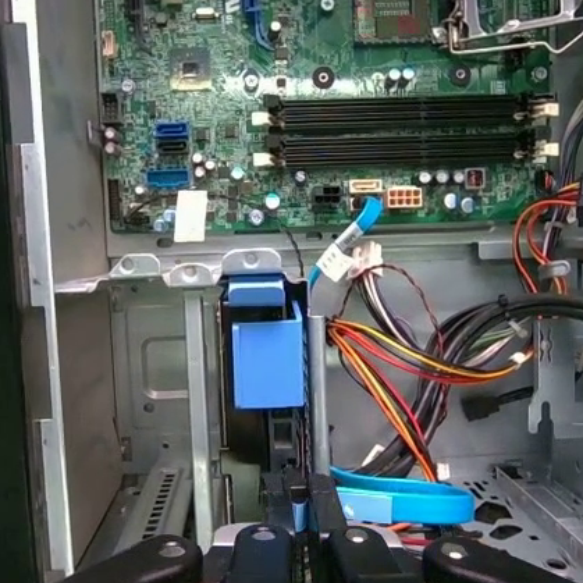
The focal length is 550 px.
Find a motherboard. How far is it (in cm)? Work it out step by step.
Position in the image: (281, 80)
Edges: (100, 89), (550, 89)
Size in pixels = 550 - 100 = 450 px
Physical size ~ 24.2 cm
Distance = focal length * physical size / size in pixels = 550 * 24.2 / 450 = 29.6 cm
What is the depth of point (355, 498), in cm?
16.6
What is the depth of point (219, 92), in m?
0.29
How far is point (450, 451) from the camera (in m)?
0.33
